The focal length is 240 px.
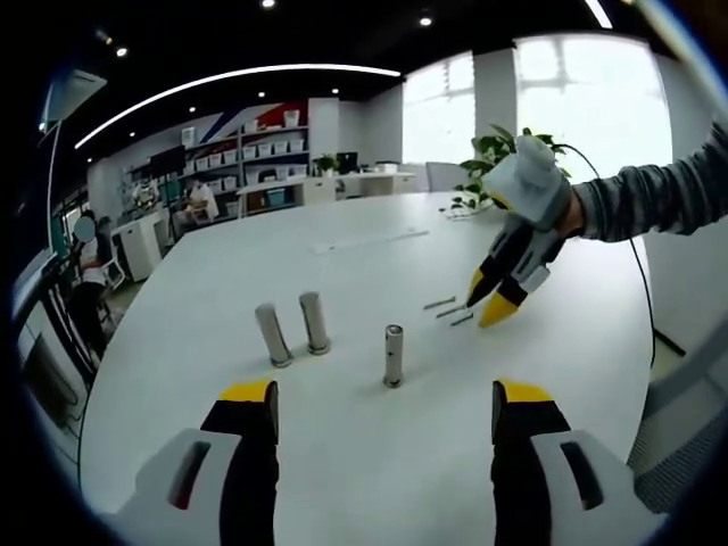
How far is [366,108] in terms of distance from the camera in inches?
184.67

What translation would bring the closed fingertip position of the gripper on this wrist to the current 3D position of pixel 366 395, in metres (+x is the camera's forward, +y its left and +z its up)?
(0.078, 0.015, -0.044)

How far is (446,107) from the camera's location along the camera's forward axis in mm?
2880

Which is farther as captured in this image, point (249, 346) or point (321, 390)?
point (249, 346)

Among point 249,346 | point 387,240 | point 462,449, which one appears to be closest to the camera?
point 462,449

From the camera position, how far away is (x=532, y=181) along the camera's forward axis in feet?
0.557

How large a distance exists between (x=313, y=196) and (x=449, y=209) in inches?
86.17

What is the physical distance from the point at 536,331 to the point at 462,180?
1665mm

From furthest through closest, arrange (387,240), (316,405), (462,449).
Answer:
1. (387,240)
2. (316,405)
3. (462,449)

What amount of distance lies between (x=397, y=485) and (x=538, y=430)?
116mm

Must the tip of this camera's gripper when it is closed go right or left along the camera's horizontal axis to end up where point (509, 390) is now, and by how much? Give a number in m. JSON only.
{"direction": "right", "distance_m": 0.054}

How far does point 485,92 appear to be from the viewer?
213.1cm

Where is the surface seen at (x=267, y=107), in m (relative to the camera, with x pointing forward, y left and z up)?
(3.860, 2.461, 3.746)

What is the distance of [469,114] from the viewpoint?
8.487 ft

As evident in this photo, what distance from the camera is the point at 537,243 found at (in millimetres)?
202

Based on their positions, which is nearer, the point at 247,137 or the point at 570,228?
the point at 570,228

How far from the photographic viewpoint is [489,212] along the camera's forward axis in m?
0.906

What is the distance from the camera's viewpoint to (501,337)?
25.4 cm

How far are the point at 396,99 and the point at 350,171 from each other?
79.52 inches

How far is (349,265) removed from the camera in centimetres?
43.1

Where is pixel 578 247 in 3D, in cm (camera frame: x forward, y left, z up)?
(56.9, -62.6, 9.9)

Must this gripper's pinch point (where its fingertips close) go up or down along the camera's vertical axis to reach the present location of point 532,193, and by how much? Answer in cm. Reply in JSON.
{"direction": "up", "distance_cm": 13.5}

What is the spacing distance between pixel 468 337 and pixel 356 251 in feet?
0.996

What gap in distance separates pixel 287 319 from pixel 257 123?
18.014 feet

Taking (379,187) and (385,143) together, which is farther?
(385,143)

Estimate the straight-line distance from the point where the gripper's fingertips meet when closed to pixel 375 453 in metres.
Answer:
0.076

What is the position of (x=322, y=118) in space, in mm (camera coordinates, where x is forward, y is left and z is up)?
(4355, 1275, 3520)
